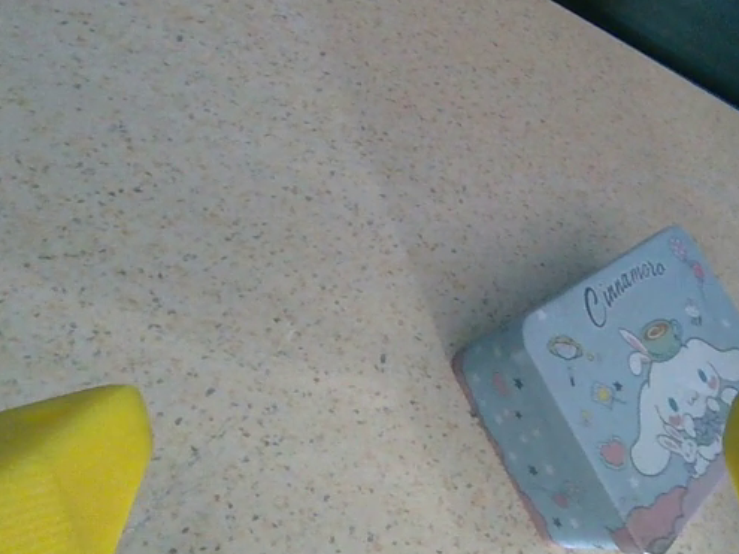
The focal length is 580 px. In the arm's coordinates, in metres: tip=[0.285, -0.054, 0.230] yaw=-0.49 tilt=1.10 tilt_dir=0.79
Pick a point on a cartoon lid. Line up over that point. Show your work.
Cartoon lid: at (644, 354)
Going straight down, the gripper lands at: (194, 502)
Error right in the image ~ 0.212 m
Error up in the image ~ 0.080 m
Image right, in the arm's axes = (cos(yaw), sin(yaw)) = (cos(-0.49), sin(-0.49)) = (0.882, -0.471)
Image up, in the arm's axes = (-sin(yaw), cos(yaw)) = (0.471, 0.882)
Move = error right * image right + error up * image up = 0.212 * (0.882, -0.471) + 0.080 * (0.471, 0.882) = (0.225, -0.029) m
Target = tip + move = (0.285, -0.054) + (0.225, -0.029) = (0.510, -0.083) m
Distance to move = sqrt(0.225**2 + (-0.029)**2) = 0.227 m
Lined up before the move (within 0.02 m)? 0.227 >= 0.02, so no
